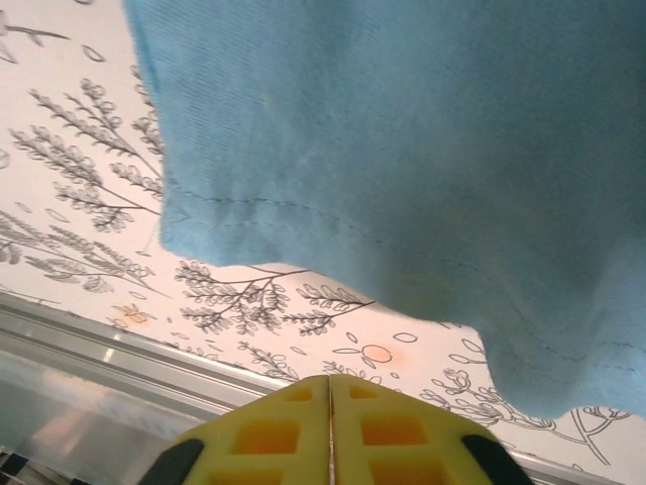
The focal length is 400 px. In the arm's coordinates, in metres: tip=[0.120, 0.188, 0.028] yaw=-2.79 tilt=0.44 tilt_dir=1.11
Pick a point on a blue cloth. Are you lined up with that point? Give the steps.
Blue cloth: pixel (436, 154)
Spot straight below the gripper: (355, 318)
Error right in the picture ≈ 0.013 m
Error up in the picture ≈ 0.054 m
Picture right, in the arm's axes = (cos(yaw), sin(yaw)) = (cos(-2.79), sin(-2.79)) = (-0.939, -0.344)
Picture up, in the arm's axes = (-sin(yaw), cos(yaw)) = (0.344, -0.939)
Move = error right × picture right + error up × picture up = 0.013 × (-0.939, -0.344) + 0.054 × (0.344, -0.939) = (0.006, -0.055) m
Goal = tip + move = (0.120, 0.188) + (0.006, -0.055) = (0.126, 0.133) m
Length of the move = √(0.006² + (-0.055)²) = 0.055 m
Lined up (within 0.02 m)? 0.055 ≥ 0.02, so no
